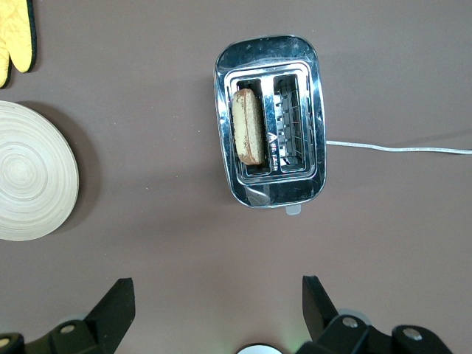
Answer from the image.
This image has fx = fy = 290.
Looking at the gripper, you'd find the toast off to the right in this shot.
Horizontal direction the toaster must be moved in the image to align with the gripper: left.
